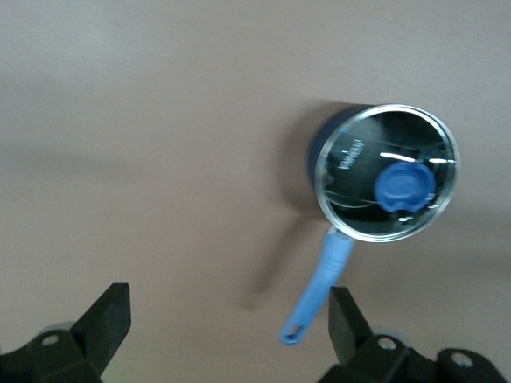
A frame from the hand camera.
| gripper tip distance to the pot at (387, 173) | 9.9 in |
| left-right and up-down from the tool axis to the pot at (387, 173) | right: 6.0 in, then up: 1.9 in |
